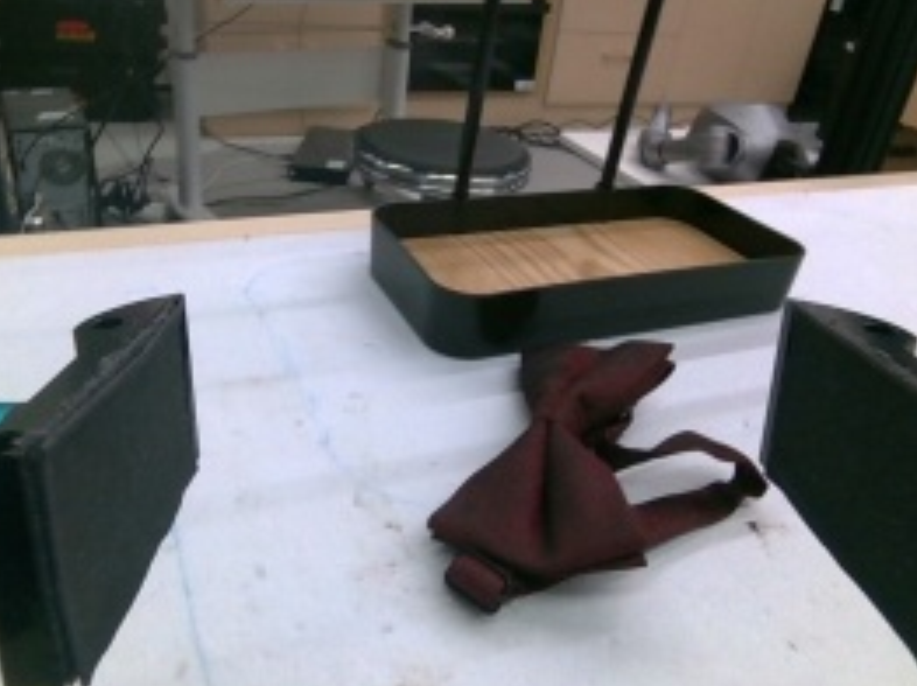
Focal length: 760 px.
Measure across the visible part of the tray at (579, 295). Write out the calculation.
True size ≈ 20.3 cm
Edge pixels: (380, 284), (802, 254)
Size in the image = √((802 - 380)² + (284 - 254)²) = 423 px
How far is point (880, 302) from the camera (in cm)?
39.2
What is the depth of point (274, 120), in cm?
259.2
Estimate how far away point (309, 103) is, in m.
1.979
